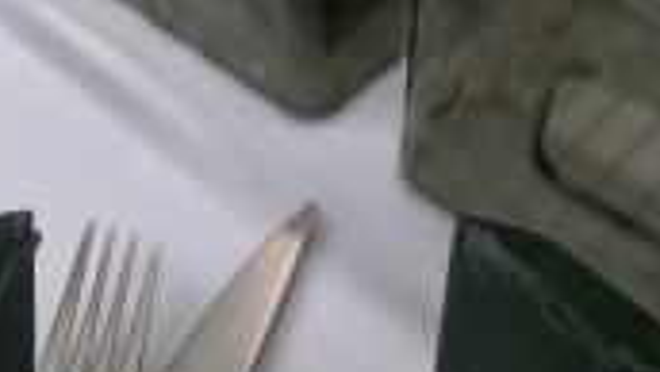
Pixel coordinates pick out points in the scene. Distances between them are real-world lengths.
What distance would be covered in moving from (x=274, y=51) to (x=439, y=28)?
0.06m

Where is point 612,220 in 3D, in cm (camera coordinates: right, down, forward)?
(5.1, 0.7, 17.1)

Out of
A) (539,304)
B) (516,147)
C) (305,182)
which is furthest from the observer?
(305,182)

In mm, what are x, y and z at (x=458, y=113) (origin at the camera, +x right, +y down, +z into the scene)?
(25, -15, 180)

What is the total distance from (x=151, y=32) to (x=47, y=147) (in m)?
0.05

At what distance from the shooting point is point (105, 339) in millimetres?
182

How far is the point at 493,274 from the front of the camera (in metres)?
0.09

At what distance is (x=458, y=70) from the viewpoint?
0.17 meters

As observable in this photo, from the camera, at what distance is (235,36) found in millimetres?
218

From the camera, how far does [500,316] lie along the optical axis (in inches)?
3.61

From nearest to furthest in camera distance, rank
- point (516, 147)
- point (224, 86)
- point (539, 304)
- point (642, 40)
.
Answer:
point (539, 304) → point (642, 40) → point (516, 147) → point (224, 86)

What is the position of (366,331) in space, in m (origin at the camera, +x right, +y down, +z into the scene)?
(0.007, 0.032, 0.187)

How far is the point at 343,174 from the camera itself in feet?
0.70

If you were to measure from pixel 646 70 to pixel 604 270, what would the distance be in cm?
5.1

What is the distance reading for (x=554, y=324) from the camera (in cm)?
8.2

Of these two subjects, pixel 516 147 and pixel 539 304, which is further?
pixel 516 147

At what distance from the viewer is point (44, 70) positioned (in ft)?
0.78

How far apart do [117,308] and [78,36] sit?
0.10 metres

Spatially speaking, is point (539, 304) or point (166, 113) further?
point (166, 113)

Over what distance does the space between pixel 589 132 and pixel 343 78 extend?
0.06 m

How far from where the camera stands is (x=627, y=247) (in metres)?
0.17

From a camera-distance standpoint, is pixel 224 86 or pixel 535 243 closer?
pixel 535 243

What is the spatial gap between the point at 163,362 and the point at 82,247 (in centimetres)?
3.6
